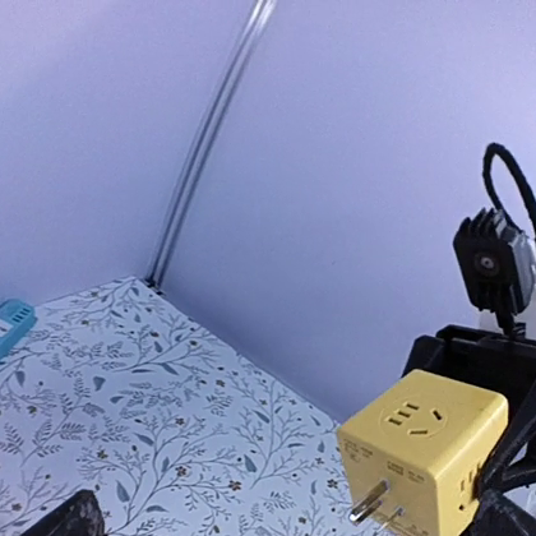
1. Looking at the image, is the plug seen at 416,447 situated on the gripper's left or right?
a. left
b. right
b
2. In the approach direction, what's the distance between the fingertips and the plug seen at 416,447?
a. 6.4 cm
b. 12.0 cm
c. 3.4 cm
a
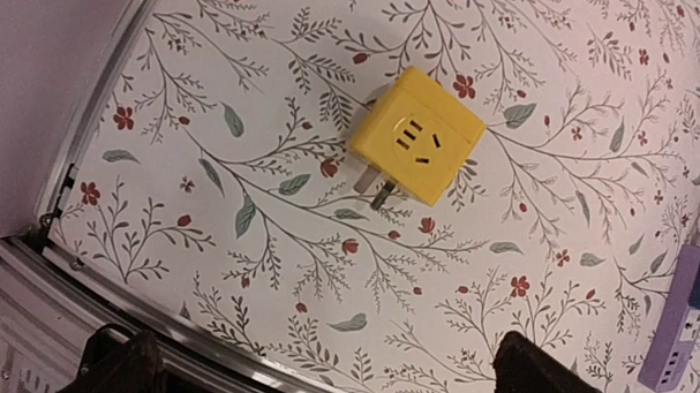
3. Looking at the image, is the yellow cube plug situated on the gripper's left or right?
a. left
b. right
b
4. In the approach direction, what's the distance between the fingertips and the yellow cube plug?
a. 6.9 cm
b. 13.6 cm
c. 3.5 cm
b
